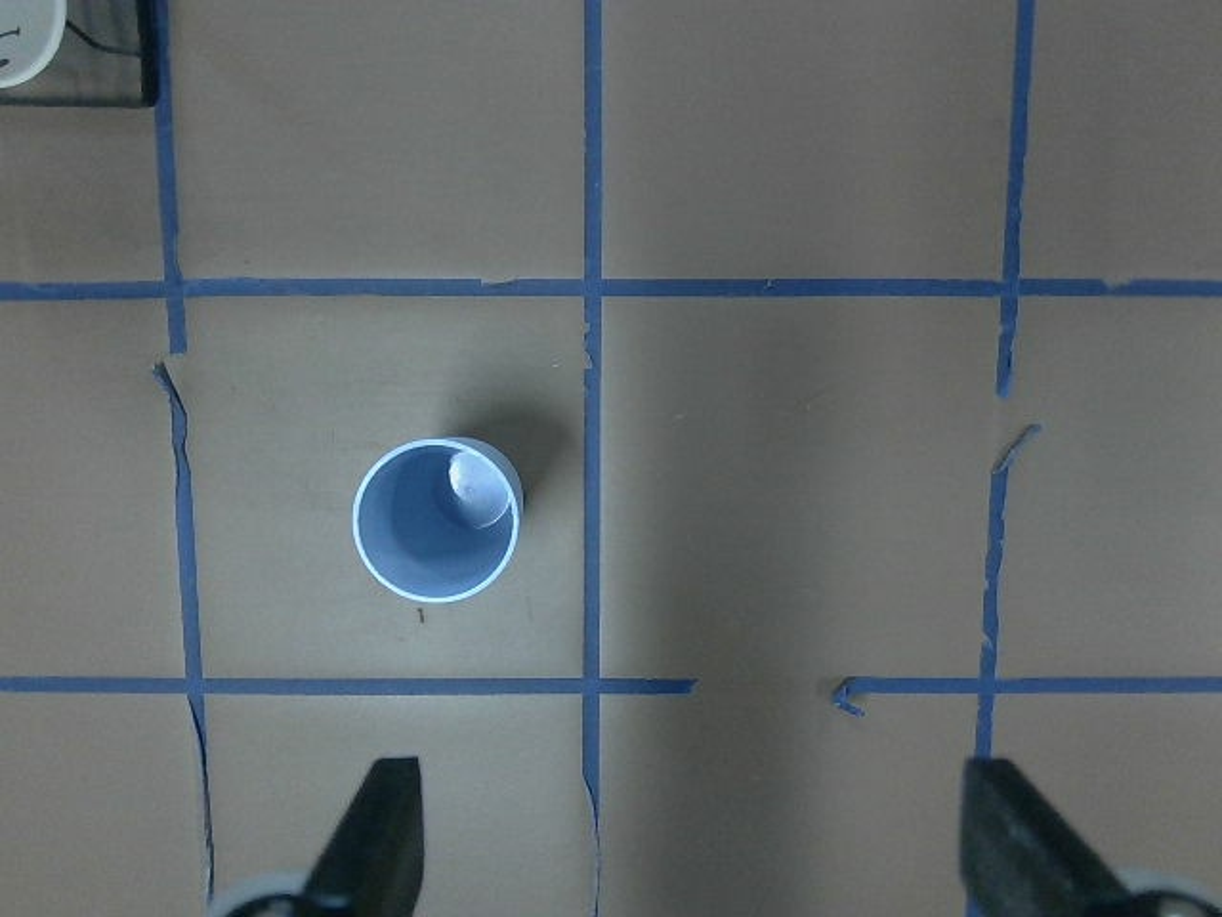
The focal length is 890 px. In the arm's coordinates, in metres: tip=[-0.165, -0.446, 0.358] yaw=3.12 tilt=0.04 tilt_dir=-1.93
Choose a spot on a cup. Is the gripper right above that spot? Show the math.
Cup: at (440, 501)
Where the gripper would land: (633, 514)
Error right in the picture ≈ -0.114 m
Error up in the picture ≈ 0.011 m
Picture right, in the arm's axes = (cos(yaw), sin(yaw)) = (cos(3.12), sin(3.12)) = (-1.000, 0.022)
Picture up, in the arm's axes = (-sin(yaw), cos(yaw)) = (-0.022, -1.000)
Move = error right · picture right + error up · picture up = -0.114 · (-1.000, 0.022) + 0.011 · (-0.022, -1.000) = (0.114, -0.014) m
Goal = tip + move = (-0.165, -0.446) + (0.114, -0.014) = (-0.051, -0.460) m
Distance to move = √(0.114² + (-0.014)²) = 0.115 m
Lined up (within 0.02 m)? 0.115 ≥ 0.02, so no
